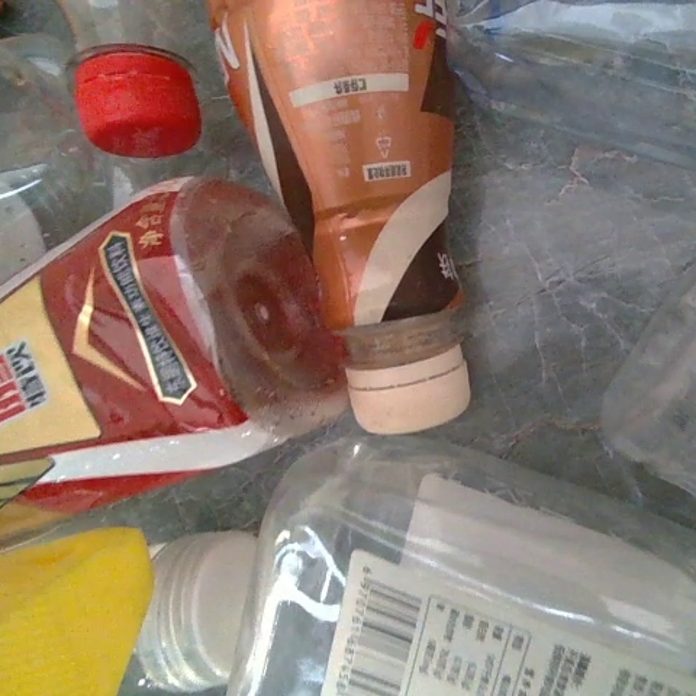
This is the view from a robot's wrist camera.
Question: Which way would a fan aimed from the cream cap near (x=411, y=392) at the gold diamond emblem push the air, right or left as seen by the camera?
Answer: Left

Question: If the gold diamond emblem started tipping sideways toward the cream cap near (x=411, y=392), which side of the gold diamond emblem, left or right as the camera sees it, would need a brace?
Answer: Right

